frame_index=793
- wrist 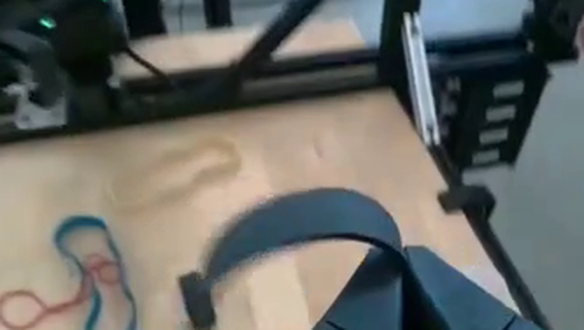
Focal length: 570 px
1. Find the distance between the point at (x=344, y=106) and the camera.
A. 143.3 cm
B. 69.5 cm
B. 69.5 cm
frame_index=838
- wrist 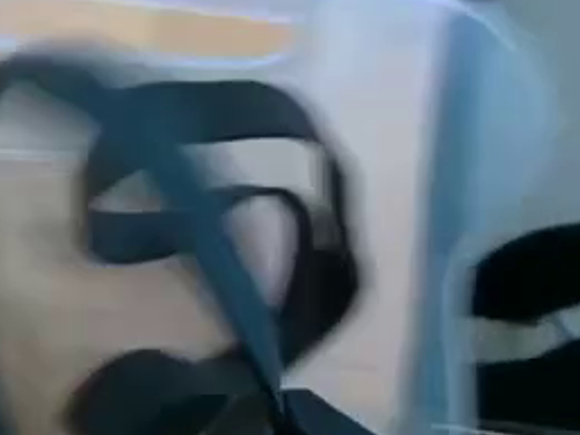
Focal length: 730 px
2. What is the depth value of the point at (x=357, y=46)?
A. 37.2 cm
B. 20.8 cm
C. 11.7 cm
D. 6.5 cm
B. 20.8 cm
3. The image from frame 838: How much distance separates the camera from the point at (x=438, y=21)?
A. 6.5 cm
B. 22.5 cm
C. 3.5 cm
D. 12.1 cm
B. 22.5 cm
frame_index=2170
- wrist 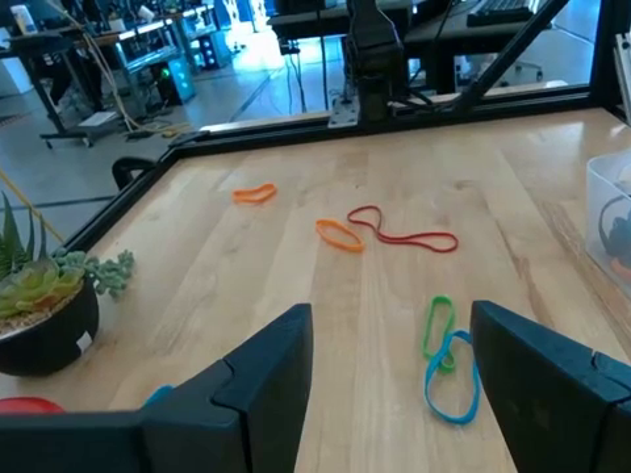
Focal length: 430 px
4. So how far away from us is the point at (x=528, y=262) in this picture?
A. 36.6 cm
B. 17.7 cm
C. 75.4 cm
A. 36.6 cm
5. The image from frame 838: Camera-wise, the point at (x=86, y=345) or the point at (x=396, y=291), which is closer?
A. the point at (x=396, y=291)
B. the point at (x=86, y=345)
B. the point at (x=86, y=345)
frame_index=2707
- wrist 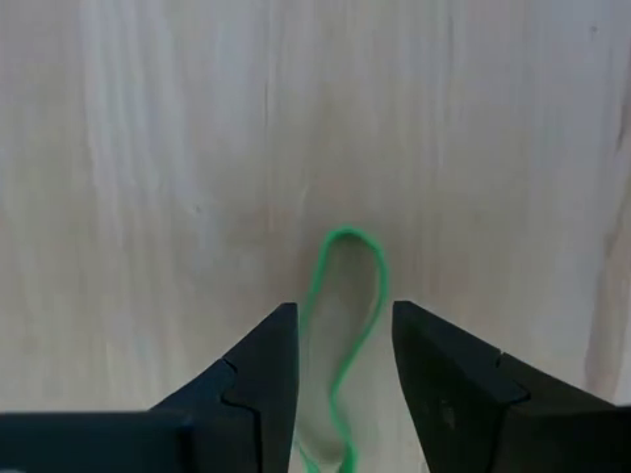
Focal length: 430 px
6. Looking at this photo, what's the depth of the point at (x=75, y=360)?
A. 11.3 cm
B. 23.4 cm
A. 11.3 cm
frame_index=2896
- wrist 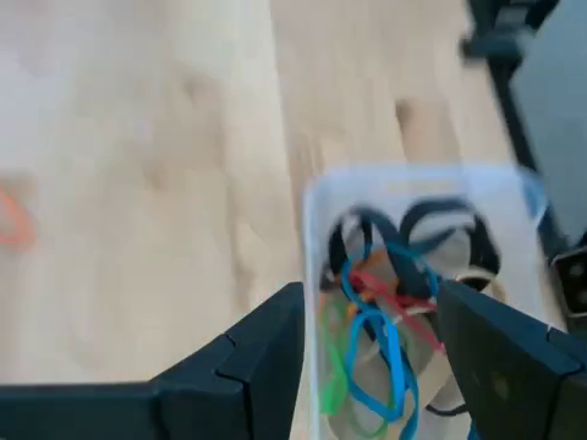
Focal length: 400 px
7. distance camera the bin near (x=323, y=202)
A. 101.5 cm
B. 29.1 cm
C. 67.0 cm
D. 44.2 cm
B. 29.1 cm
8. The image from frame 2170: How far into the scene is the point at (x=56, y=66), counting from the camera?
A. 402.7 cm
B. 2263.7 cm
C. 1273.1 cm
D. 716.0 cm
A. 402.7 cm
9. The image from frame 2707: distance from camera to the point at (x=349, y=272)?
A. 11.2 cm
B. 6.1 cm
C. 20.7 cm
A. 11.2 cm
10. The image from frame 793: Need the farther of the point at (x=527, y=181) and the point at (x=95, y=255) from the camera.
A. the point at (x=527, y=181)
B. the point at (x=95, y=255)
A. the point at (x=527, y=181)
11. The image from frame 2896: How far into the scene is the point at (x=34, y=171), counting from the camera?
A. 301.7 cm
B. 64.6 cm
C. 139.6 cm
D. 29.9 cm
D. 29.9 cm
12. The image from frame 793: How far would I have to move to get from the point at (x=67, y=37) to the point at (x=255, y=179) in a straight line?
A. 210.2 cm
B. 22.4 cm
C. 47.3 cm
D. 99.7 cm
B. 22.4 cm
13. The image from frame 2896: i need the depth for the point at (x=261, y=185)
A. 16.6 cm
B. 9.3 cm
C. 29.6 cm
C. 29.6 cm
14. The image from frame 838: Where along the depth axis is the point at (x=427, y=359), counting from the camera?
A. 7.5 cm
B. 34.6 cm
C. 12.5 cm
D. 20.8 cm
D. 20.8 cm
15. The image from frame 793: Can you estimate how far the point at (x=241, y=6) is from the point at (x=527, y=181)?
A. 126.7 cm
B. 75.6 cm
A. 126.7 cm
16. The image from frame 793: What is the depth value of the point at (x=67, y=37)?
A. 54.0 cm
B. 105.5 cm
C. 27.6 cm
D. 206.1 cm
A. 54.0 cm
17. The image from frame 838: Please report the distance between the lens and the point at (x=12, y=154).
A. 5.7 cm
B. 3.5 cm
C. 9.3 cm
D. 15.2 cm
D. 15.2 cm
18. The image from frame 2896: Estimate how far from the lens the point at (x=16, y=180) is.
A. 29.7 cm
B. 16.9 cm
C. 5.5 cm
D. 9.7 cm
A. 29.7 cm
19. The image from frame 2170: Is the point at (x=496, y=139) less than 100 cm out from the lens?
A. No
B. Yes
B. Yes
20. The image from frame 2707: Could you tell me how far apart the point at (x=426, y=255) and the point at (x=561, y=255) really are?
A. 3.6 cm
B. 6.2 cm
A. 3.6 cm
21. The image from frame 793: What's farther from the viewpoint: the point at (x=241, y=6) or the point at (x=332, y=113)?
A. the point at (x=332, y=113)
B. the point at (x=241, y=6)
B. the point at (x=241, y=6)
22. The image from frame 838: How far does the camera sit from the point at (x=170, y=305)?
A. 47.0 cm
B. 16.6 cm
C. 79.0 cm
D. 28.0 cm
B. 16.6 cm
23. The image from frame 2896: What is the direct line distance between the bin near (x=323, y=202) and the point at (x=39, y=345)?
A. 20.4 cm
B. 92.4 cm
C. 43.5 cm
A. 20.4 cm
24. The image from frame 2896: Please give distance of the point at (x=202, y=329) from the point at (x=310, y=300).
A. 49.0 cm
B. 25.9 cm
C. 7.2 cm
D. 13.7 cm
C. 7.2 cm
